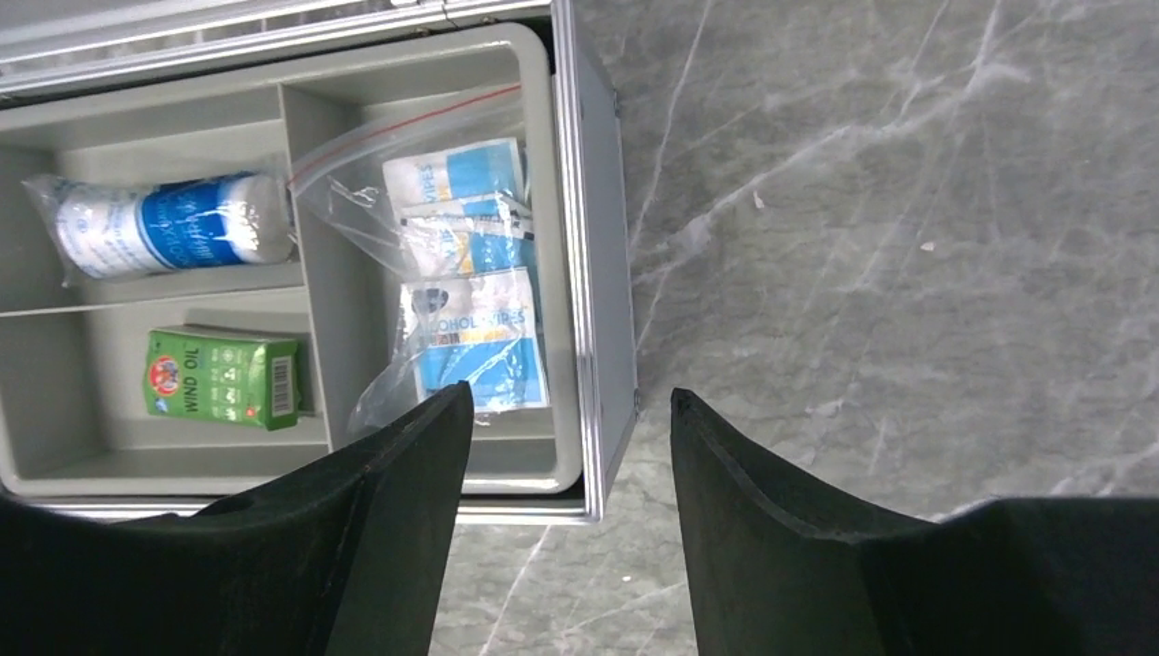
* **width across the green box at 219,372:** 3.5 cm
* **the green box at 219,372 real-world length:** 6.0 cm
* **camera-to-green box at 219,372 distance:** 22.2 cm
